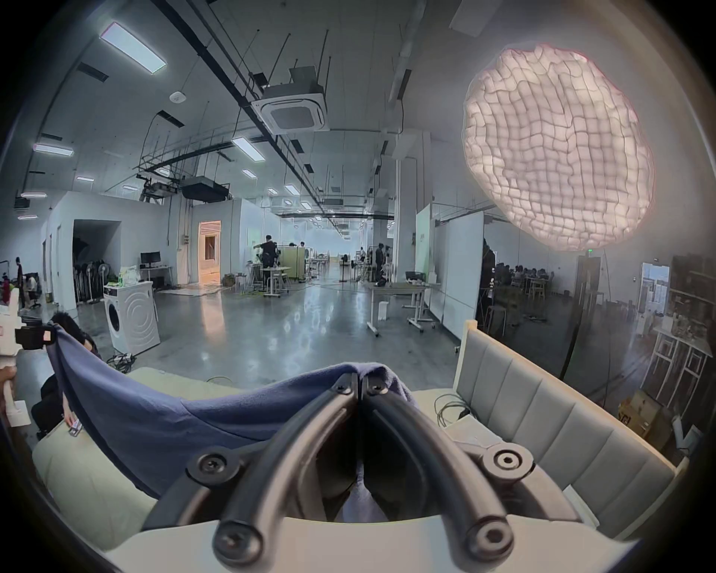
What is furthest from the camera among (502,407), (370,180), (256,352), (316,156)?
(370,180)

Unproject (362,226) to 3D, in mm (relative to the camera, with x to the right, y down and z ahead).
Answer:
(163, -2004, 6850)

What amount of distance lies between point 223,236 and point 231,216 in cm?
73.0

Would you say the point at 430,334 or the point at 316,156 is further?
the point at 316,156

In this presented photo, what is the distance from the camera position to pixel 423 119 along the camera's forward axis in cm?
434.6

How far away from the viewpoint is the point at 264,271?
226.92 inches

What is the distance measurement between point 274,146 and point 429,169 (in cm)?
428.5

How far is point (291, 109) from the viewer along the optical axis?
7.284 feet

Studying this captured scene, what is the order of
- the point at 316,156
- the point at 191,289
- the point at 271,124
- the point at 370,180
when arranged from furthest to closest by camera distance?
the point at 370,180, the point at 316,156, the point at 191,289, the point at 271,124

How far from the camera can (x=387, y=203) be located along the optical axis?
6.798 metres

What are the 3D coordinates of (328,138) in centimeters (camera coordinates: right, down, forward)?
(-89.0, -450.4, 539.5)

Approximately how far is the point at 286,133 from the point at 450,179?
5056 millimetres

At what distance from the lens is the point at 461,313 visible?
2.793 metres

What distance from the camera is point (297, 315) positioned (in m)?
3.927

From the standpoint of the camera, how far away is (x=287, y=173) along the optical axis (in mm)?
6277

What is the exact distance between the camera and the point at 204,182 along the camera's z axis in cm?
472.9

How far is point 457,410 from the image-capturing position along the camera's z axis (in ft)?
2.702

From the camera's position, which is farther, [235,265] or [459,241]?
[235,265]

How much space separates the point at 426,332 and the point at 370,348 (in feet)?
3.689

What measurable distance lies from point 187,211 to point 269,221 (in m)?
3.160

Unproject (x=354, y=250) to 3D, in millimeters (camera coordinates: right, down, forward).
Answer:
(-121, -1204, 6976)

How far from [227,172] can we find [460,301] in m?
7.660

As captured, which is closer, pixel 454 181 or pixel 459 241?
pixel 459 241
